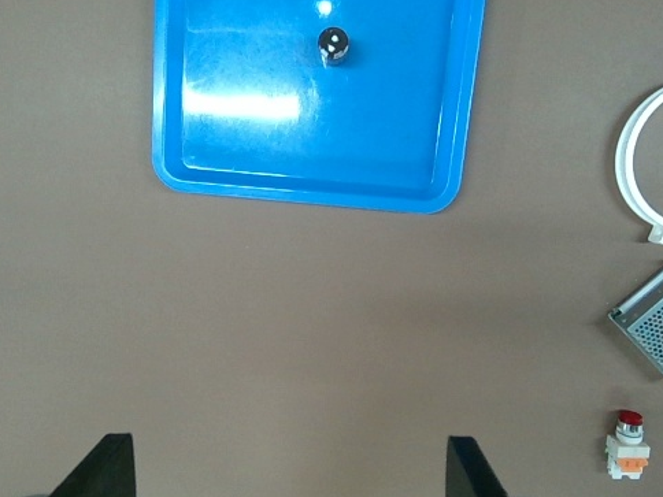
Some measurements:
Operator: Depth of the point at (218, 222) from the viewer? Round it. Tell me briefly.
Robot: It's about 61 cm away.
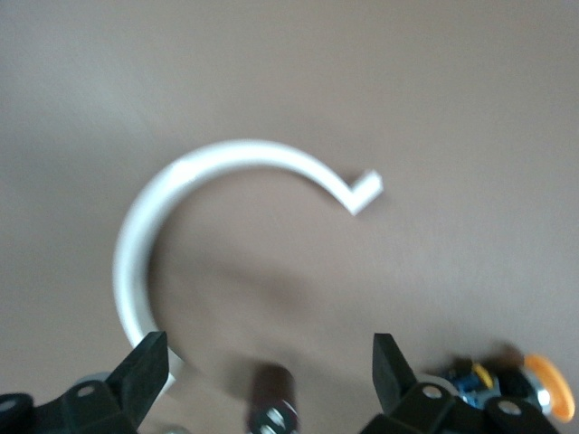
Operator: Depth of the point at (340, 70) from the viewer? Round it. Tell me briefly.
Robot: It's about 23 cm away.
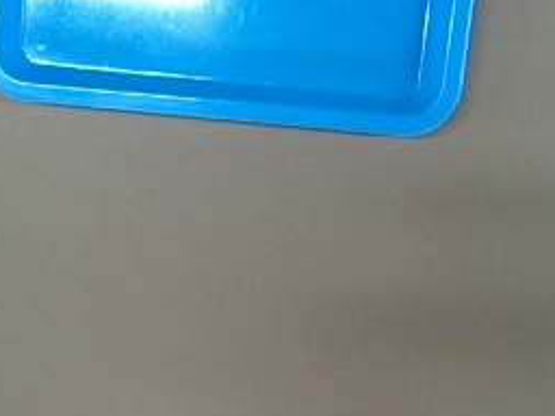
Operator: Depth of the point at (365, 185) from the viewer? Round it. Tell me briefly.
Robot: It's about 62 cm away.
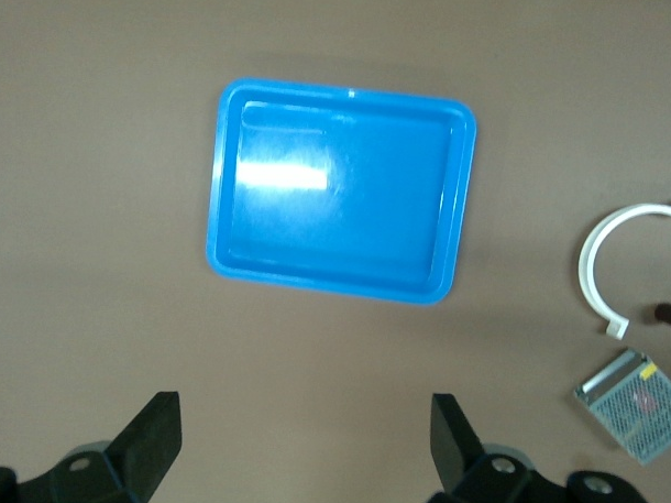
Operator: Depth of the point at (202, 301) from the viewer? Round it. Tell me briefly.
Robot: It's about 62 cm away.
